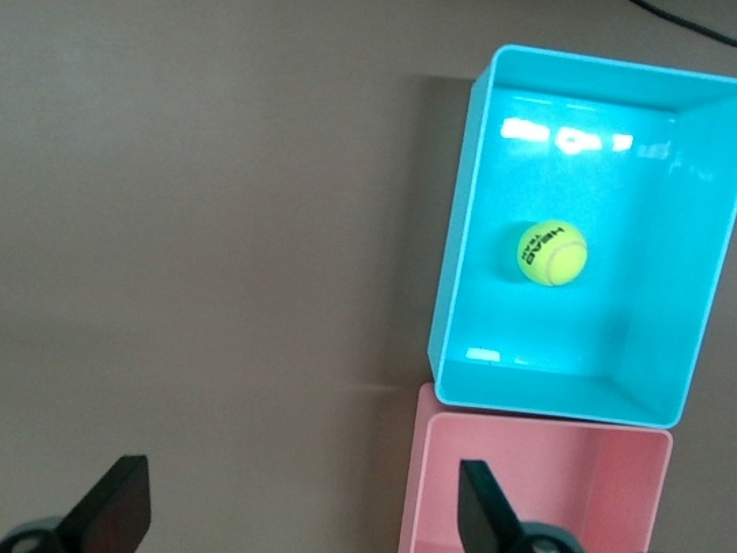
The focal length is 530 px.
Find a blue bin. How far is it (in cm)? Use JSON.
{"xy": [632, 153], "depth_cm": 55.3}
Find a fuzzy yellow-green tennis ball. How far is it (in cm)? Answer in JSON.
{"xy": [553, 253], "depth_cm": 50.3}
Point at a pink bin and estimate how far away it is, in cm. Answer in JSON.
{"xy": [587, 478], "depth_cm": 61.8}
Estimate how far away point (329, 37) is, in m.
0.52
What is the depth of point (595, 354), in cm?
59.3
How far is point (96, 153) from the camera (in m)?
0.54
